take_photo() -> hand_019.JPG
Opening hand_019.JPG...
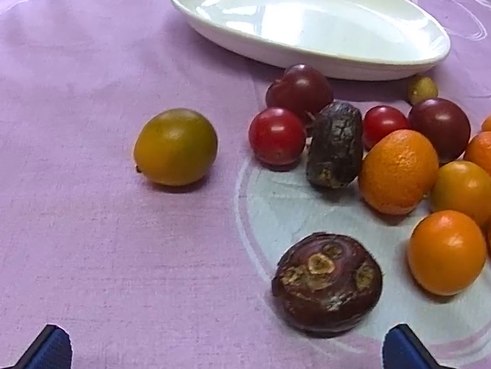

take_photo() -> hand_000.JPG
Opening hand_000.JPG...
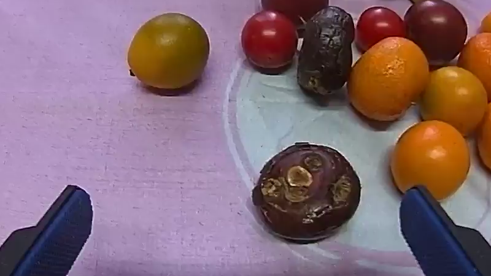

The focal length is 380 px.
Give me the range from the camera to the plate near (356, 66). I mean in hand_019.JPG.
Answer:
219 mm.
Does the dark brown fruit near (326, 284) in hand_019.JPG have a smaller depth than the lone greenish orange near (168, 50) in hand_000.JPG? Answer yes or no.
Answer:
Yes.
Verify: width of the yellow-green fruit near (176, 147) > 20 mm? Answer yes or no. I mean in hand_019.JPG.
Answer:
Yes.
